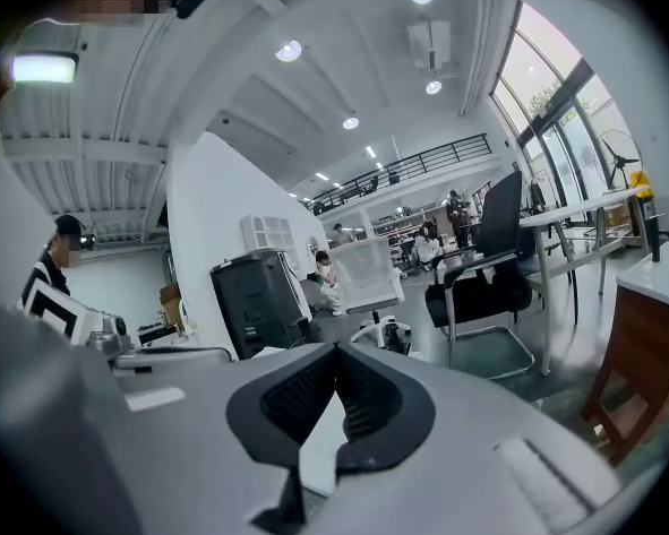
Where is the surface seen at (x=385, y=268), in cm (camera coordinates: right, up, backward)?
(37.1, -1.0, -121.6)

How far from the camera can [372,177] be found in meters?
5.566

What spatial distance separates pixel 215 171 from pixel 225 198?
505 mm

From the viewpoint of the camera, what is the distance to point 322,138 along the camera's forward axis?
5196 mm

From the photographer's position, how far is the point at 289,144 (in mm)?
5288

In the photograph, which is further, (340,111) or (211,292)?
(340,111)

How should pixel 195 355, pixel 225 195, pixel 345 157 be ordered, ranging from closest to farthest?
pixel 195 355, pixel 225 195, pixel 345 157

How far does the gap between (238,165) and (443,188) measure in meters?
5.604

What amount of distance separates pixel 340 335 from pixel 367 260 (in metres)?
0.931

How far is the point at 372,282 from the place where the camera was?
1255 millimetres

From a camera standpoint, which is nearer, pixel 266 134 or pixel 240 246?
pixel 240 246

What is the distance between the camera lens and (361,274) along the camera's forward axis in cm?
125.3

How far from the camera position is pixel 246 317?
1258 millimetres

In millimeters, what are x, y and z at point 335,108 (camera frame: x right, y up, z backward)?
(40, 4956, -4089)

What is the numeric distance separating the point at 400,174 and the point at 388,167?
0.449 metres

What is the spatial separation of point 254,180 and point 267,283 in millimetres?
2767

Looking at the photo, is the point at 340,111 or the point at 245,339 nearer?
the point at 245,339

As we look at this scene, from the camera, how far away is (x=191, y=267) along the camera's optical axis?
1135mm

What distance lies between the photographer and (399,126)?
429.6cm

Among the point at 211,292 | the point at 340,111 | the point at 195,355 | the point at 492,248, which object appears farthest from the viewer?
the point at 340,111

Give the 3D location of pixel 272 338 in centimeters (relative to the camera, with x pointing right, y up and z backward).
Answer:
(-48.1, -55.8, -123.7)

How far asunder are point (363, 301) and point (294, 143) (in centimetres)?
652.2

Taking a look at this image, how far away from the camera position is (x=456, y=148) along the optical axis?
3817mm
